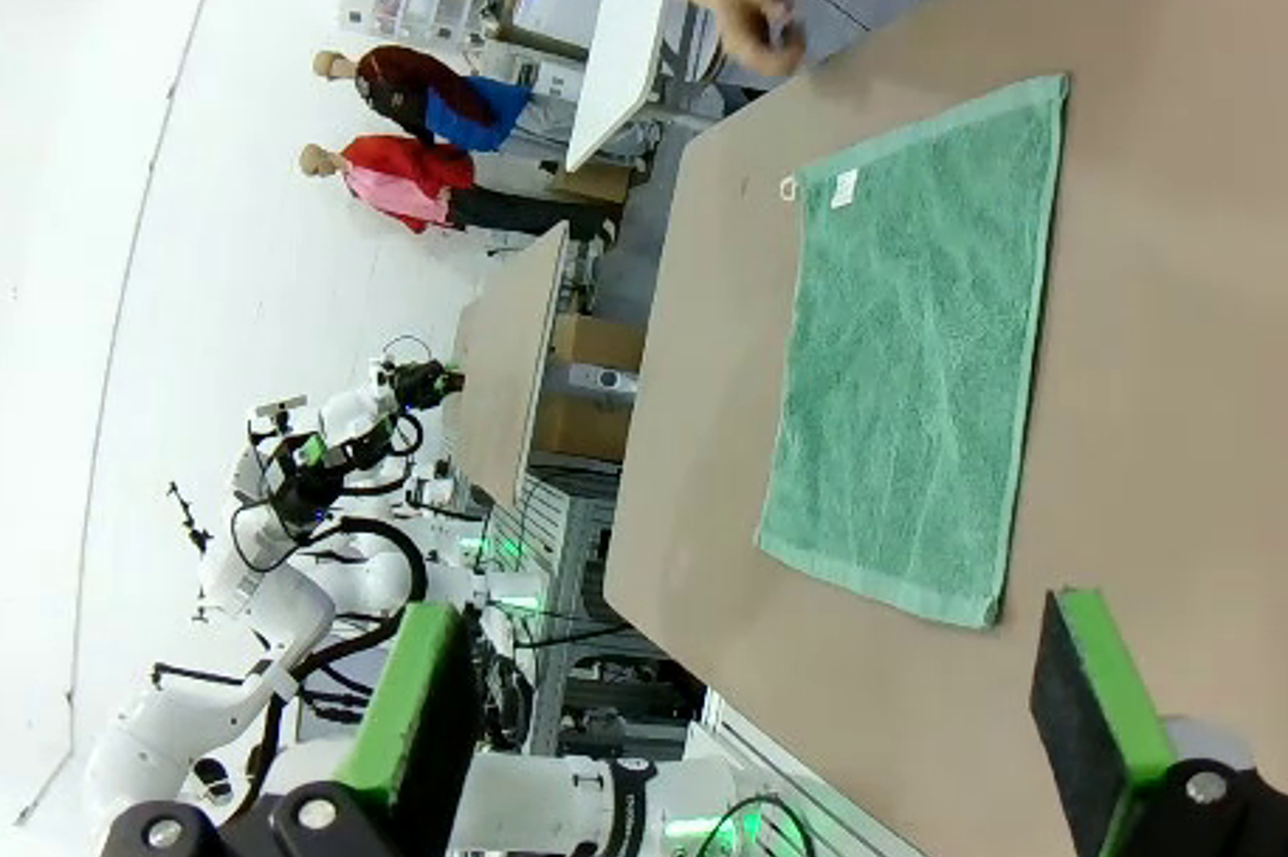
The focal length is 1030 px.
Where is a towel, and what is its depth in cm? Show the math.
Position in the image: (920, 353)
Edges: (871, 600), (933, 119)
Apparent span = √((933 - 871)² + (600 - 119)²) = 485 px
Real span ≈ 34.8 cm
Depth = focal length × real span / apparent span = 1030 × 34.8 / 485 = 73.9 cm
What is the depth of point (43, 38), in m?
4.17
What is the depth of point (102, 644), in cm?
450.0
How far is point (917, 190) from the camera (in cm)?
73.6
